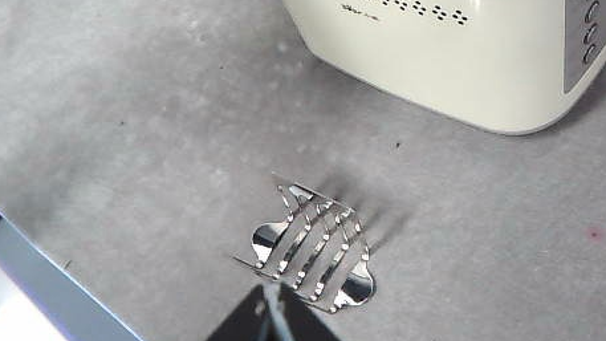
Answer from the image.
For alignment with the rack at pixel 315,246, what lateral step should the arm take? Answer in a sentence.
It comes to 3.4 centimetres right.

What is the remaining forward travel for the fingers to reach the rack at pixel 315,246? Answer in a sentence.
That'd be 32.3 centimetres.

